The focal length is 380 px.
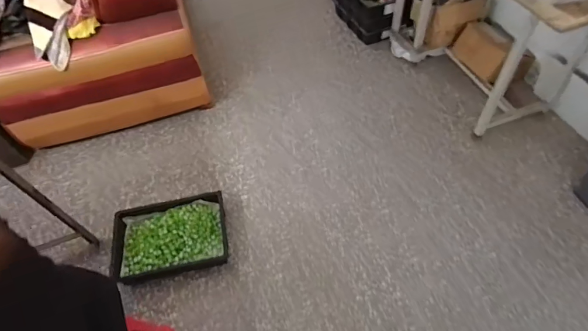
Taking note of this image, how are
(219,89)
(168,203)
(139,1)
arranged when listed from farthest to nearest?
(219,89) → (168,203) → (139,1)

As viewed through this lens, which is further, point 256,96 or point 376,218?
point 256,96

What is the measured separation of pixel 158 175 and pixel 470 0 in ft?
5.086

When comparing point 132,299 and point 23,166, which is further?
point 23,166

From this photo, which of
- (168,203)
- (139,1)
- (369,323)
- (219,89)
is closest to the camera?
(369,323)

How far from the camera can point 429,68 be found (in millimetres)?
1833

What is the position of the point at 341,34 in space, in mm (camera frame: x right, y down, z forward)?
(260, -722, 2079)

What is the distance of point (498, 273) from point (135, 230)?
4.389 feet

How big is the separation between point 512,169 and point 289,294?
99.2 cm

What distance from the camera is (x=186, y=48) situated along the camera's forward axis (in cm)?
160.6

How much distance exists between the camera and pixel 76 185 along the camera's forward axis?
1673 millimetres

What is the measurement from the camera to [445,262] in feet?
4.392

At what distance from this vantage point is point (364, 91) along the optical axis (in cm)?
187.1

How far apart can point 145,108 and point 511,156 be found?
5.277 feet

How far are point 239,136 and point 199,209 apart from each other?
43.2 cm

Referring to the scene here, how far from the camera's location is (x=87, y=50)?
1465 millimetres

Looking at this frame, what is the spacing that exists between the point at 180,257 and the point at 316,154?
713 mm

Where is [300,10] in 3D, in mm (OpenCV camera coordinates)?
(39, -978, 2371)

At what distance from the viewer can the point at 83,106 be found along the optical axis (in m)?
1.666

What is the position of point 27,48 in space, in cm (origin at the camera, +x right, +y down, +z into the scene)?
(-103.2, -45.1, 145.5)

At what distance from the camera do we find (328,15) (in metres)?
2.191

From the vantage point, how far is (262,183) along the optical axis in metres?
1.627

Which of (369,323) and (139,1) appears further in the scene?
(139,1)
